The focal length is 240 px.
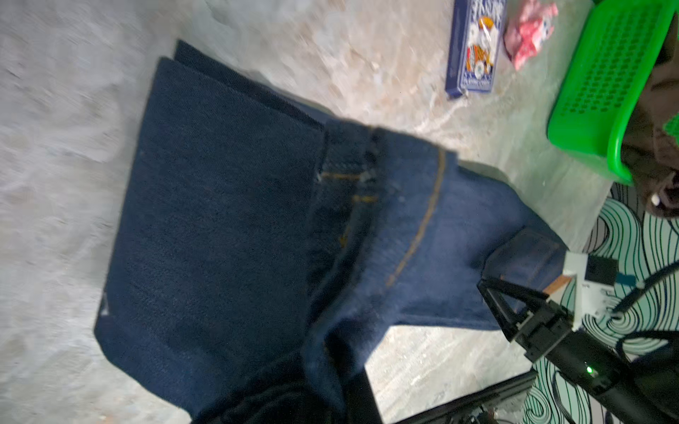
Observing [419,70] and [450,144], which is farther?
[450,144]

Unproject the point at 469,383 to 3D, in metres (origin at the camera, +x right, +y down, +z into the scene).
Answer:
(0.303, 0.344, 0.530)

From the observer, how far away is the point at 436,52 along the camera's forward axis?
26.2cm

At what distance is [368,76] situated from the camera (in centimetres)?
23.6

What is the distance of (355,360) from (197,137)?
0.590 feet

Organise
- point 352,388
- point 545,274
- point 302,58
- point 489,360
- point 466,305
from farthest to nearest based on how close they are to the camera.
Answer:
point 489,360
point 545,274
point 466,305
point 302,58
point 352,388

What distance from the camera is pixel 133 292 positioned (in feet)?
0.609

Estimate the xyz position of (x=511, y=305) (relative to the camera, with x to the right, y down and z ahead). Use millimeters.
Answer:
(263, 121, 352)

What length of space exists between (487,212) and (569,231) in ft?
1.223

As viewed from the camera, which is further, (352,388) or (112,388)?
(112,388)

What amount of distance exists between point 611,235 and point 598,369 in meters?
0.558

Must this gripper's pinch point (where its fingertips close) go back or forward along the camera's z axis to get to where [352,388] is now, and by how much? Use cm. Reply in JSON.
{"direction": "back", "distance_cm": 2.5}

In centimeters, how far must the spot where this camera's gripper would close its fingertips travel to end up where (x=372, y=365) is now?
31.7

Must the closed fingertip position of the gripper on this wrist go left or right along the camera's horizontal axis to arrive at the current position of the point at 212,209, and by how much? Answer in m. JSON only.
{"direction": "left", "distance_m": 0.097}

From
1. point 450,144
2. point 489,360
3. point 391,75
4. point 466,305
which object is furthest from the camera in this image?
point 489,360

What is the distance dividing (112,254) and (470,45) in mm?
381

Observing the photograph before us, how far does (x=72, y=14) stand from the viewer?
0.144 m

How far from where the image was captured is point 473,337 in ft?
1.571

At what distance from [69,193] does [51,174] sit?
14 mm

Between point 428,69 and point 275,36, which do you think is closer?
point 275,36

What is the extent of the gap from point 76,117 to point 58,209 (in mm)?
61

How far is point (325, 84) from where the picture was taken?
22.0 centimetres

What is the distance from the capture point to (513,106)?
0.342 m

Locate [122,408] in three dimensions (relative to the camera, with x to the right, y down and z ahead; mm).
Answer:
(-196, 164, 219)

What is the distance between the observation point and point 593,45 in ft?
1.137

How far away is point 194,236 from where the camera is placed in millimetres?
189

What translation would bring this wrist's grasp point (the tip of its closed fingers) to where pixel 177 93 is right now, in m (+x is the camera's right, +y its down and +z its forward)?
(-0.112, -0.135, 0.077)
